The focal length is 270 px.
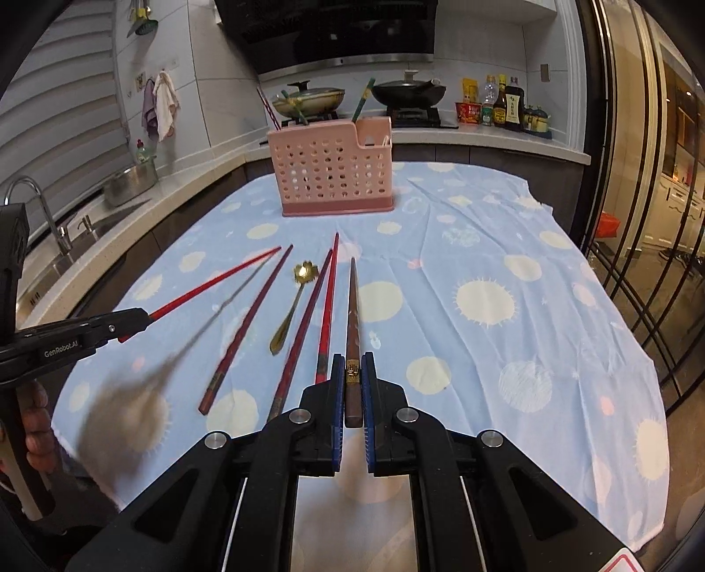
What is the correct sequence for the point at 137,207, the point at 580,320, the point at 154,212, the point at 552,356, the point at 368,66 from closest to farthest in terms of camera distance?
the point at 552,356
the point at 580,320
the point at 154,212
the point at 137,207
the point at 368,66

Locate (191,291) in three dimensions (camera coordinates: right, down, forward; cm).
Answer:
(-19.7, -0.6, 29.1)

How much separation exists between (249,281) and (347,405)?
23.8 centimetres

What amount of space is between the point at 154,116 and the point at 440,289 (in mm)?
1187

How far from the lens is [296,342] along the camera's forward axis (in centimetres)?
22.7

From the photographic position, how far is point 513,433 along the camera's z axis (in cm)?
14.4

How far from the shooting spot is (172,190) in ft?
1.853

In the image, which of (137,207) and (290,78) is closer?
(137,207)

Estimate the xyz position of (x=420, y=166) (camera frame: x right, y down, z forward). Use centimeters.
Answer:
(15.3, -29.9, 56.9)

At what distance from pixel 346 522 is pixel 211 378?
156mm

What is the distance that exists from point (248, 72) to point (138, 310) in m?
1.428

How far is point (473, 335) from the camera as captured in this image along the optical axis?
0.214m

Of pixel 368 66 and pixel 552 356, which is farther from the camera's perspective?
pixel 368 66

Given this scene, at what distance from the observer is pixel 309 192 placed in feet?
1.311

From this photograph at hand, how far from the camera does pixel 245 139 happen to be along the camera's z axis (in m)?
1.041

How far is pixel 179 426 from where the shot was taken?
16.6 cm

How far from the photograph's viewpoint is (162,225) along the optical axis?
1.733 feet
